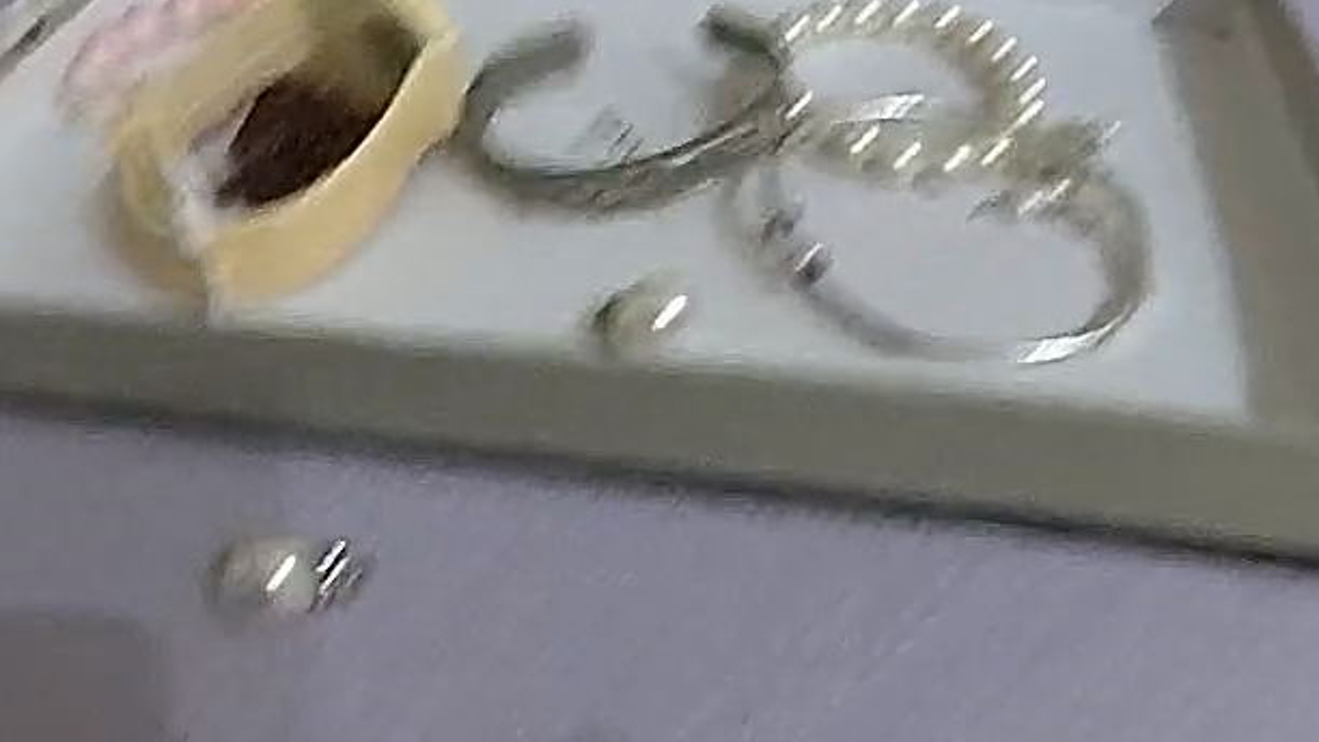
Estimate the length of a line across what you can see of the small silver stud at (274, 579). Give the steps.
Physical size ≈ 2.2 cm
Endpoints: (210, 579), (363, 579)
Size in the image = 363 − 210 = 153 px
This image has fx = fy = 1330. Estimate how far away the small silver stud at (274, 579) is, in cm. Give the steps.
Depth = focal length × physical size / size in the image = 1330 × 2.2 / 153 = 19.1 cm
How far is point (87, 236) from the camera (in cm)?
26.8
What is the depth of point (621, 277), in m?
0.234
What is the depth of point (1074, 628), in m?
0.169
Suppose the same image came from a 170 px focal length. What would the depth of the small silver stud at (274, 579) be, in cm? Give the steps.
Depth = focal length × physical size / size in the image = 170 × 2.2 / 153 = 2.4 cm
